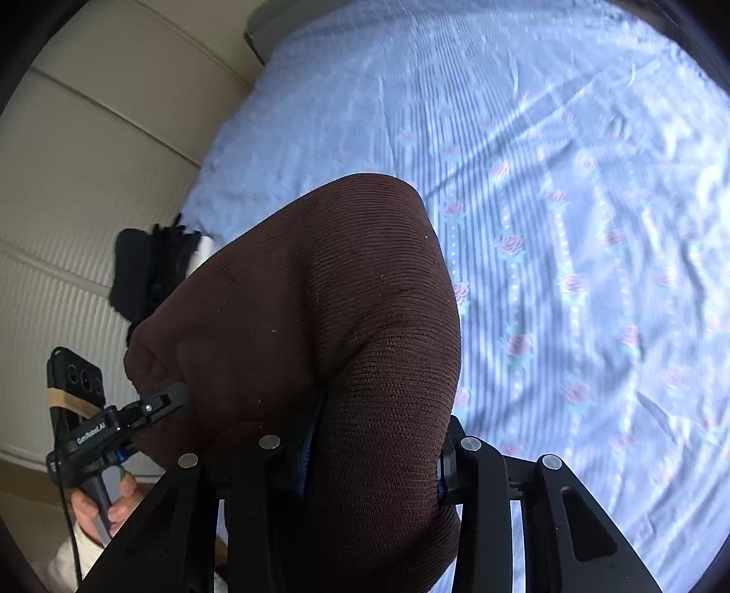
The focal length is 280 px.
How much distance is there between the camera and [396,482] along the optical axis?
0.068 m

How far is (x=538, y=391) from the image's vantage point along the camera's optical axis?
185 mm

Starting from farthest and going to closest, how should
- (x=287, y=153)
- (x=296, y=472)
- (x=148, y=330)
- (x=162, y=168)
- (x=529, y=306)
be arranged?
(x=162, y=168) → (x=287, y=153) → (x=529, y=306) → (x=148, y=330) → (x=296, y=472)

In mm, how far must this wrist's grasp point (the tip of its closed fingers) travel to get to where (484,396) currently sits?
119

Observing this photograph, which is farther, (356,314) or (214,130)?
(214,130)

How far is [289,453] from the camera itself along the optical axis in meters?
0.075

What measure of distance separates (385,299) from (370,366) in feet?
0.079

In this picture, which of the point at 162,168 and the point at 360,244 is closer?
the point at 360,244

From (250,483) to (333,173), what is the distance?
379 mm

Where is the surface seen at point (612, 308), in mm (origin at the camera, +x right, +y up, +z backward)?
(193, 6, -165)

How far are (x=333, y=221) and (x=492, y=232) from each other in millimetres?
173

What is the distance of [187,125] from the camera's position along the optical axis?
3.841ft

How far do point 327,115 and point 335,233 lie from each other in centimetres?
45.3

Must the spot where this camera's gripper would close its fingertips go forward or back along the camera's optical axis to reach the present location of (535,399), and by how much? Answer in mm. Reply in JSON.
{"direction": "forward", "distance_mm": 55}

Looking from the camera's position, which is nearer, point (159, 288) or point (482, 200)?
point (482, 200)

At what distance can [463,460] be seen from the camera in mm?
74

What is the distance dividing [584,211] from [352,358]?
24.5 centimetres

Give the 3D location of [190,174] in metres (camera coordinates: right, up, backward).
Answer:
(-1.082, 0.838, -1.279)

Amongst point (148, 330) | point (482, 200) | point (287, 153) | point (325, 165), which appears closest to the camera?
point (148, 330)

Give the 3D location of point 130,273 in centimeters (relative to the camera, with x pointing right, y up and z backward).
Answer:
(-43.5, 7.5, -37.0)

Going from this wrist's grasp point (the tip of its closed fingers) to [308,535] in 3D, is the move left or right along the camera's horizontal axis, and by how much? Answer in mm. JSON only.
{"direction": "left", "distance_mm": 20}

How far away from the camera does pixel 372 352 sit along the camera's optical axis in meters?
0.090

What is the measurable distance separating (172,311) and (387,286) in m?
0.128

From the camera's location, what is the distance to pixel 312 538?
0.065 m

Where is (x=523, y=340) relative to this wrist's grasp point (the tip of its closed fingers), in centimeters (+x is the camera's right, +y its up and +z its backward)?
(11.8, 1.7, -7.1)

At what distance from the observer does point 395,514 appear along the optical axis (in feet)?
0.212

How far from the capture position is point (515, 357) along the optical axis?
20.1 cm
